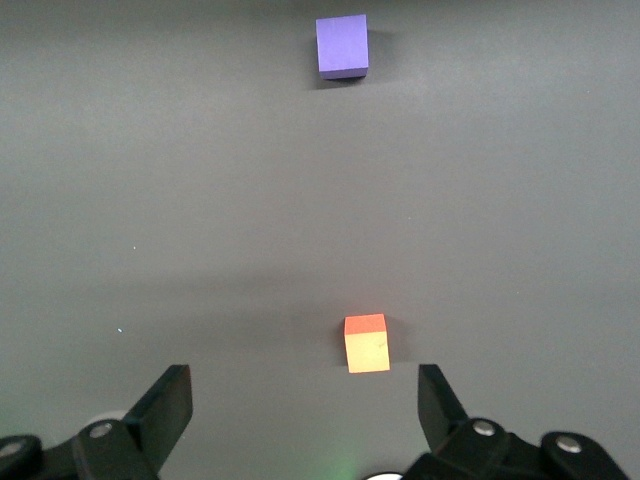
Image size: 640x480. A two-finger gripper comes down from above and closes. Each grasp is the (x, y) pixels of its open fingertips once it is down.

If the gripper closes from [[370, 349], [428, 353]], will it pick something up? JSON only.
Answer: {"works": false, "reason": "finger_hits_object"}

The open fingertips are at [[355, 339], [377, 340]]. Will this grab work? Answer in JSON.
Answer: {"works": false, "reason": "too_narrow"}

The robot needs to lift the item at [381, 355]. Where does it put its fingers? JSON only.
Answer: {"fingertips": [[340, 344], [392, 340]]}

